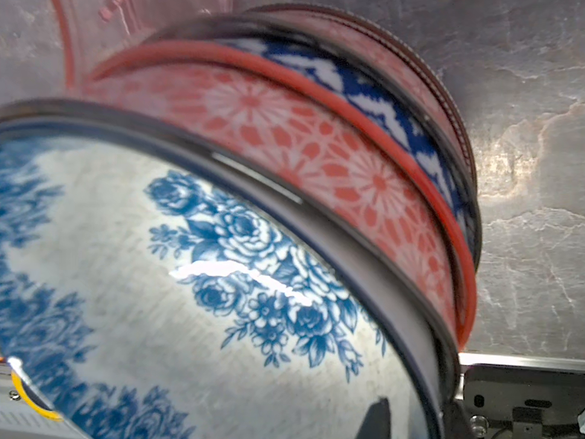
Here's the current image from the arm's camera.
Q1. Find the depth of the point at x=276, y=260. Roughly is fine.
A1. It's 6 in away.

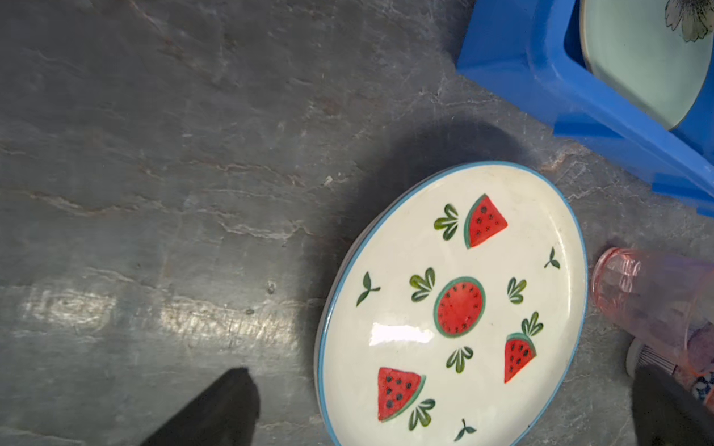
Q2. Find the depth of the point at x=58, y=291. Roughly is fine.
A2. It's 8 in away.

